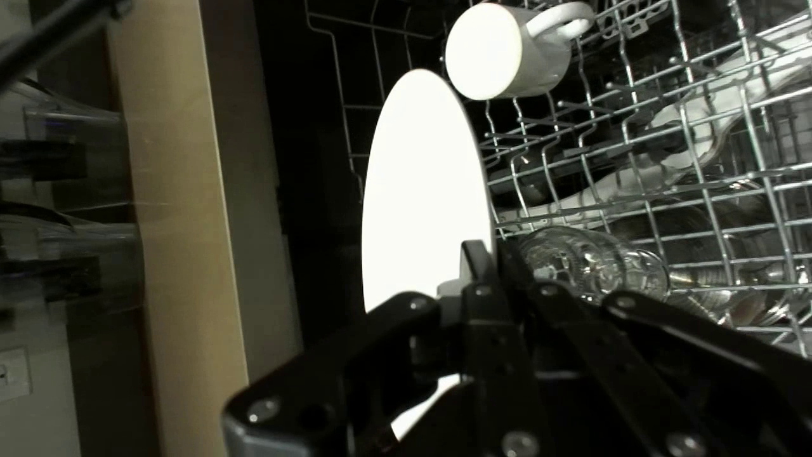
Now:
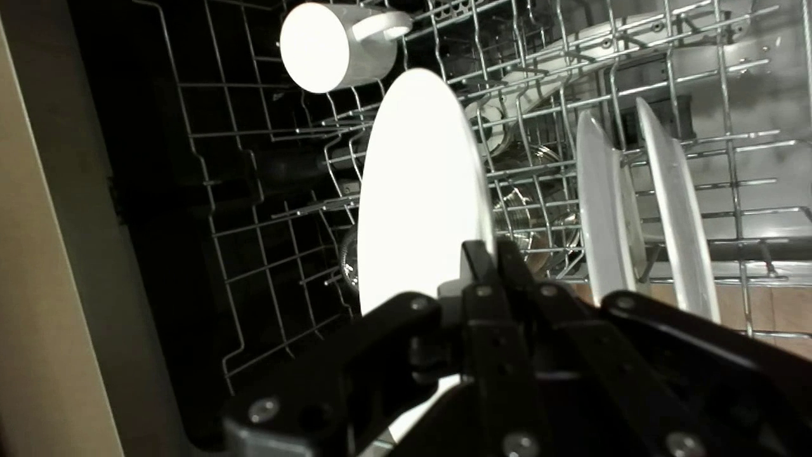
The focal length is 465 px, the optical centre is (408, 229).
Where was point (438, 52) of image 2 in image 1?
[624, 51]
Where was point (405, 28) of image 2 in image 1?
[581, 24]
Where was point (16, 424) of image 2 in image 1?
[175, 436]
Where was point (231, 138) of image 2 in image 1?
hidden
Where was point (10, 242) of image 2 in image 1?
[187, 249]
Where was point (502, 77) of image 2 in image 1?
[709, 70]
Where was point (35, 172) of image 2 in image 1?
[214, 170]
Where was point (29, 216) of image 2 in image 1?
[204, 218]
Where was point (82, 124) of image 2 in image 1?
[257, 125]
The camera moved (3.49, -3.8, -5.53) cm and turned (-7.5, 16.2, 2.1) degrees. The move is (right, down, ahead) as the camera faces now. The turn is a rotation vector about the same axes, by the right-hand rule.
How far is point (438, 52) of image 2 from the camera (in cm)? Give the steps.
In image 1: (624, 51)
Lens distortion: small
With the camera's turn undone = (624, 51) rotated by (7.5, -16.2, -2.1) degrees = (480, -10)
Shift in y = -10 - 52 = -62 px
Pixels from centre = -10 - 229 = -239 px
Depth = (focal length * move down - pixels from centre * move ahead) / shift = (465 * (-3.8) - (-239) * (-5.53)) / (-62) = (-1767 - 1321.67) / (-62) = -3088.67 / (-62) = 49.8 cm
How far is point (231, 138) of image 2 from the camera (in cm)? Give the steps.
In image 1: hidden, so can't triangulate
Estimated depth: about 55.8 cm
